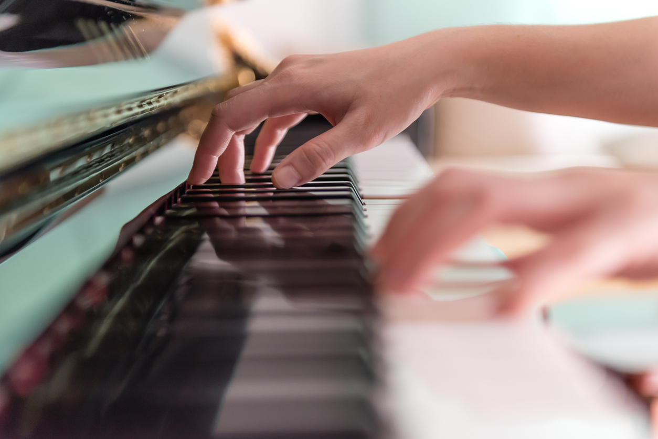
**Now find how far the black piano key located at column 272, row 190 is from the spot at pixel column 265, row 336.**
14.2 cm

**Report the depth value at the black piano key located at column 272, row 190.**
32.2 cm

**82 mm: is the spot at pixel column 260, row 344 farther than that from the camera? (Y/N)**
Y

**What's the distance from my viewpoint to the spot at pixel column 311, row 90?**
35.1 cm

